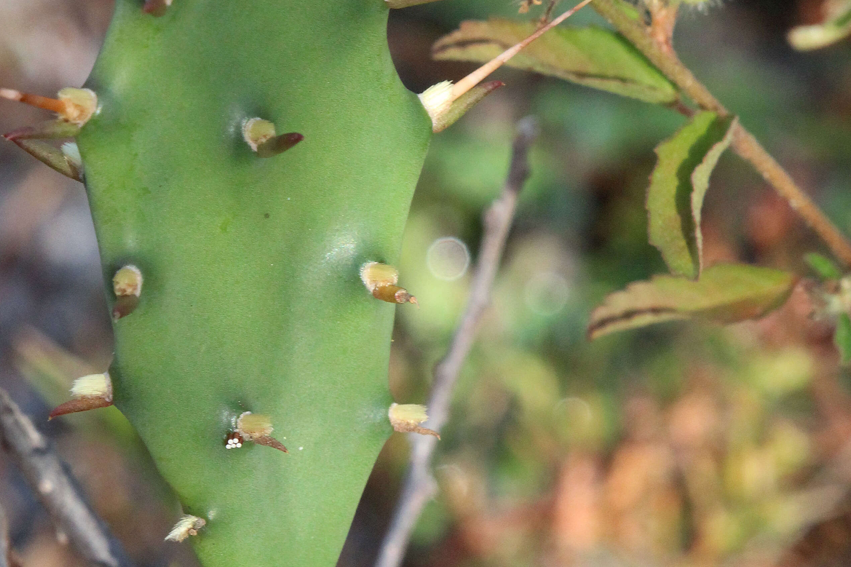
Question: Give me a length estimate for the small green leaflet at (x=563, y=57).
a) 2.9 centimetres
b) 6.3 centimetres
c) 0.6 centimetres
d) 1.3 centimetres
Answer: a)

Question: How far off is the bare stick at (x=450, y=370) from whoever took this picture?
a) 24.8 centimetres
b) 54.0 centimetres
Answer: a)

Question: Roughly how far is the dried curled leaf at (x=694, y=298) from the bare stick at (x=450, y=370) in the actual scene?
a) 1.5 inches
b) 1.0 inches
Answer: a)

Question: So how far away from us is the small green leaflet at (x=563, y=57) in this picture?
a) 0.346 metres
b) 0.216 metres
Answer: b)

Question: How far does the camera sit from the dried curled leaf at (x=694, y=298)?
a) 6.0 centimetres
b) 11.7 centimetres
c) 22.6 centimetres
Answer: c)

